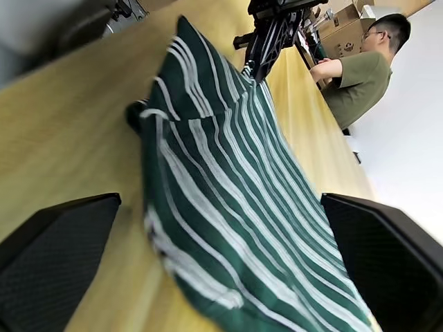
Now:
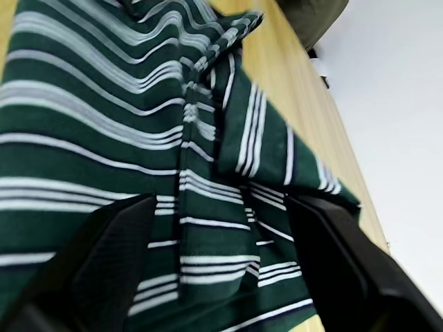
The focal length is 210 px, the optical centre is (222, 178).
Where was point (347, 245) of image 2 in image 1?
on the gripper
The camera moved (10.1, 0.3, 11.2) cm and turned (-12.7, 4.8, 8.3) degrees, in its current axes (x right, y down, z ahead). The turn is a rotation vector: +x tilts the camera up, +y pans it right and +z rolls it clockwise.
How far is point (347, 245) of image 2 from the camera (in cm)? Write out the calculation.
In image 1: it moves with the camera, so can't triangulate
Estimated depth ≈ 5.6 cm
